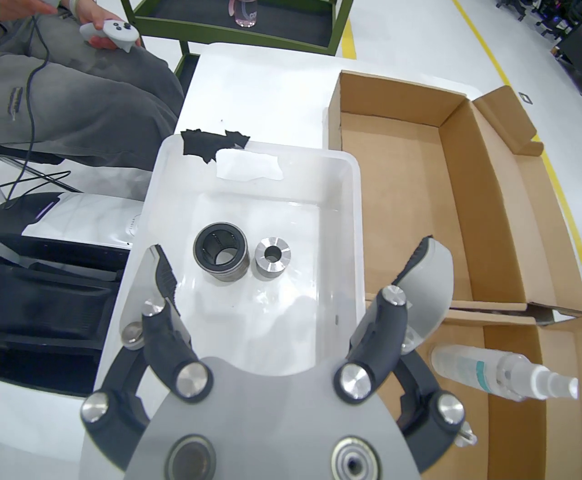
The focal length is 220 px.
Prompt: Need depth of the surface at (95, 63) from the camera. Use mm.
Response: 441 millimeters

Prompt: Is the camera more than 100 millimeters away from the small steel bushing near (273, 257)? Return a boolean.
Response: true

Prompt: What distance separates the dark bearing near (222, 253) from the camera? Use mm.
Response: 261 millimeters

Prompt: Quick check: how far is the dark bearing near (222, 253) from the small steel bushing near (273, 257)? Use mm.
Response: 63 millimeters

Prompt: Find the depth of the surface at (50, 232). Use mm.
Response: 470 millimeters

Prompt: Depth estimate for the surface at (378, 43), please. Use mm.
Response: 1473 millimeters

